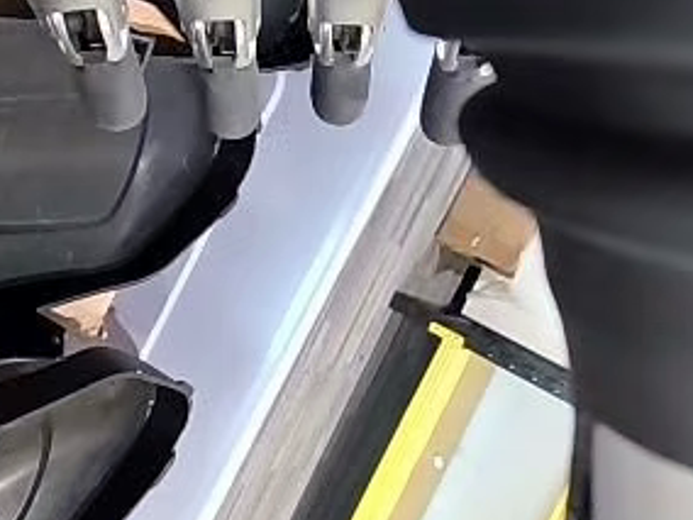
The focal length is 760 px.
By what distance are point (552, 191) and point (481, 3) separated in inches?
0.61

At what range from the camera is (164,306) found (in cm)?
48.1

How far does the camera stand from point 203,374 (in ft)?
1.577

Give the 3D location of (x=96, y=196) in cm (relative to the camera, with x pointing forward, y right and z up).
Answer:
(34.9, -11.8, 3.0)

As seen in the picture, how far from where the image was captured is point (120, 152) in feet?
1.140

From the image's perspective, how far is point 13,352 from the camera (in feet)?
1.002

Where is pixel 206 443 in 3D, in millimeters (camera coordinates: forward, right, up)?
(476, -90, -116)

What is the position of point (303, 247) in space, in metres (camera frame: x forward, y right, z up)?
(0.478, -0.028, 0.008)

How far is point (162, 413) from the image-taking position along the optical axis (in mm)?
378

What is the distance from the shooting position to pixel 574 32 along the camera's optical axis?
0.054m

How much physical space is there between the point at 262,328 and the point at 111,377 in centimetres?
16.2

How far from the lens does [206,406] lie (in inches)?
18.83

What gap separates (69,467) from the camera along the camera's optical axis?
0.340 metres

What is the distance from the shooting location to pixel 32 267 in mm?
333
